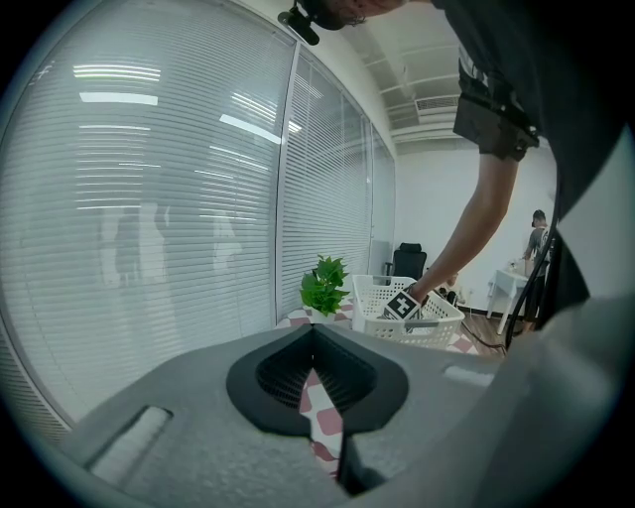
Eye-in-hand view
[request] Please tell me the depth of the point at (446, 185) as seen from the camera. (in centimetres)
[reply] 176.4 cm
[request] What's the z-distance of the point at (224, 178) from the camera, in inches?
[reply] 17.3 in
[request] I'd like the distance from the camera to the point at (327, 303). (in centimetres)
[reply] 54.3 cm
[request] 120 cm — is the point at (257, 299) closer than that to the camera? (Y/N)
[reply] Y
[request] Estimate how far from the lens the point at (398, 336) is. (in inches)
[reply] 10.7 in
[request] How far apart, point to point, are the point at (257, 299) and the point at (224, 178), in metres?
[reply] 0.485 m
